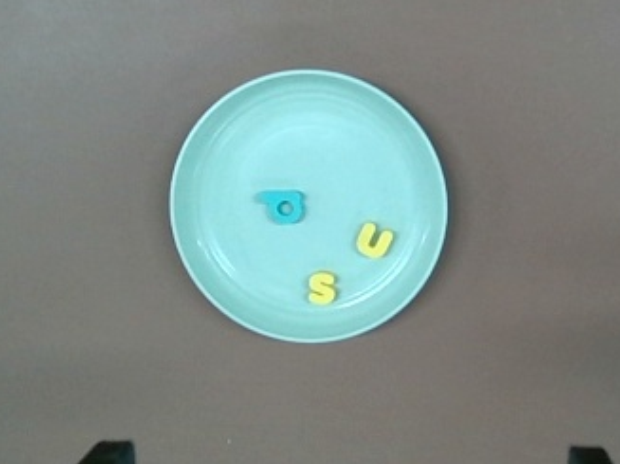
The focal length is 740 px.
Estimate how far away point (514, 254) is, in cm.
56.1
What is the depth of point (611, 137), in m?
0.548
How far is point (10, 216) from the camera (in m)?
0.553
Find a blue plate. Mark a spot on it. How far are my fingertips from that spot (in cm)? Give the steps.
Where the fingertips would meet: pixel (358, 462), depth ≈ 16.4 cm
Blue plate: pixel (311, 144), depth ≈ 54.2 cm
Ahead = object depth - fingertip depth = 54.2 - 16.4 = 37.8 cm
Right of the fingertips ≈ -5.9 cm
Down from the fingertips ≈ -9.8 cm
Straight-line distance = √(ahead² + right² + down²) = √(37.8² + (-5.9)² + (-9.8)²) = 39.5 cm
